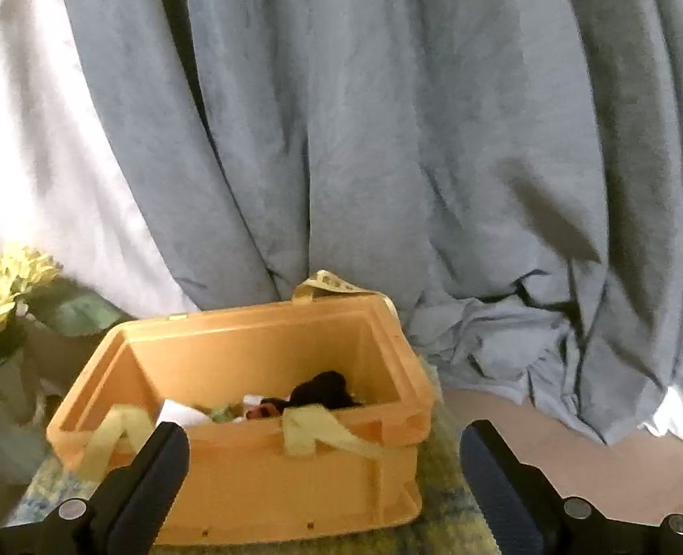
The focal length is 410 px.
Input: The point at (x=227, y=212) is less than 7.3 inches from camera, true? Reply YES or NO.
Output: NO.
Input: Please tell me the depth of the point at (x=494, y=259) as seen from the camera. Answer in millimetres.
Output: Somewhere near 446 millimetres.
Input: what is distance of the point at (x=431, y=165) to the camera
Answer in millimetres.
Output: It's about 444 millimetres away.
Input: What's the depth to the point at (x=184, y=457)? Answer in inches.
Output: Around 3.9 inches.
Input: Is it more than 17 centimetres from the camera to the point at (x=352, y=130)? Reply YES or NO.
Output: YES.
